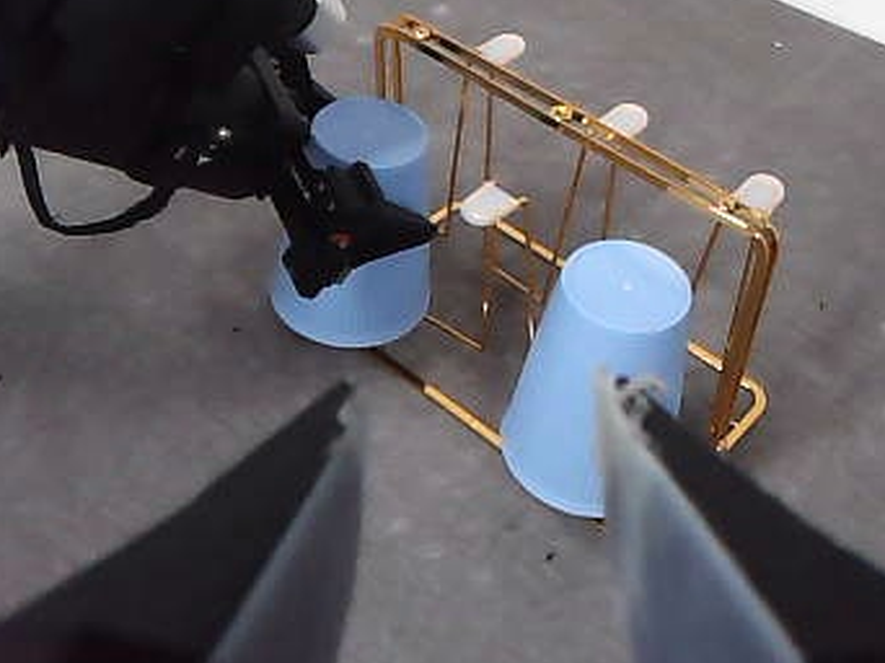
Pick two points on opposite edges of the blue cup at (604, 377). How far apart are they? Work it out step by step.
Physical size: about 12.4 cm
Endpoints: (555, 505), (655, 249)
Size in pixels = sqrt((655 - 555)^2 + (505 - 249)^2) = 275 px
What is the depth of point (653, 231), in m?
0.72
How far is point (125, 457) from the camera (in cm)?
57.4
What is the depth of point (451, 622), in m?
0.52
